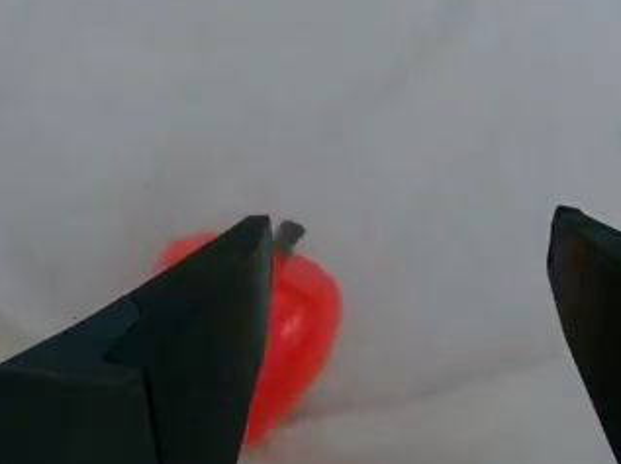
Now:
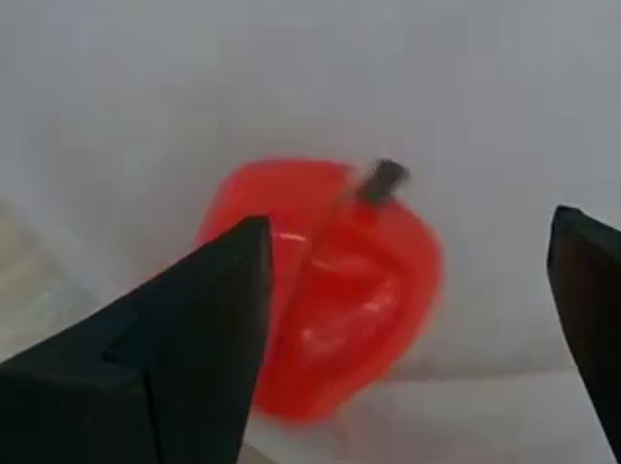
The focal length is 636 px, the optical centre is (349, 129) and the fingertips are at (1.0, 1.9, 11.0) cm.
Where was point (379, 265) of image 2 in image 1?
[291, 298]
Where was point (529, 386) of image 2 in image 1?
[433, 407]
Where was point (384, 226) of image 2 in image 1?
[291, 270]
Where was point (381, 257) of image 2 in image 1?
[293, 292]
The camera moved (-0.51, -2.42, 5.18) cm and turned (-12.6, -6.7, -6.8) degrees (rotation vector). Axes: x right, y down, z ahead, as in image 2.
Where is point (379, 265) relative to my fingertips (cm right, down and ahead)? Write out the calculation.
Same point in image 1: (291, 298)
Lens distortion: small
Corrected for the turn = (291, 298) rotated by (12.6, 6.7, 6.8) degrees = (356, 151)
Disparity in y = 151 - 265 = -114 px
Pixels from centre = 151 - 129 = 22 px
Depth = (focal length · move down - pixels from centre · move ahead) / disparity = (636 · (-2.42) - 22 · 5.18) / (-114) = (-1539.12 - 113.96) / (-114) = -1653.08 / (-114) = 14.5 cm
Right of the camera = (x - centre x) · depth / focal length = (379 - 349) · 14.5 / 636 = 0.7 cm
Down from the camera = (y - centre y) · depth / focal length = (265 - 129) · 14.5 / 636 = 3.1 cm
Offset = (right, down, depth) - fingertips = (0.7, 3.1, 14.5) - (1.0, 1.9, 11.0) = (-0.3, 1.2, 3.5) cm
Would the fingertips close on that exact spot? no
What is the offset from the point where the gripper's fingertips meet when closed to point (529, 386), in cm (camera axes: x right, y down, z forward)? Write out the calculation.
Same point in image 1: (433, 407)
Lens distortion: small
Corrected for the turn = (433, 407) rotated by (12.6, 6.7, 6.8) degrees = (478, 268)
Disparity in y = 268 - 386 = -118 px
Pixels from centre = 268 - 129 = 139 px
Depth = (focal length · move down - pixels from centre · move ahead) / disparity = (636 · (-2.42) - 139 · 5.18) / (-118) = (-1539.12 - 720.02) / (-118) = -2259.14 / (-118) = 19.1 cm
Right of the camera = (x - centre x) · depth / focal length = (529 - 349) · 19.1 / 636 = 5.4 cm
Down from the camera = (y - centre y) · depth / focal length = (386 - 129) · 19.1 / 636 = 7.7 cm
Offset = (right, down, depth) - fingertips = (5.4, 7.7, 19.1) - (1.0, 1.9, 11.0) = (4.4, 5.8, 8.1) cm
Would the fingertips close on that exact spot? no
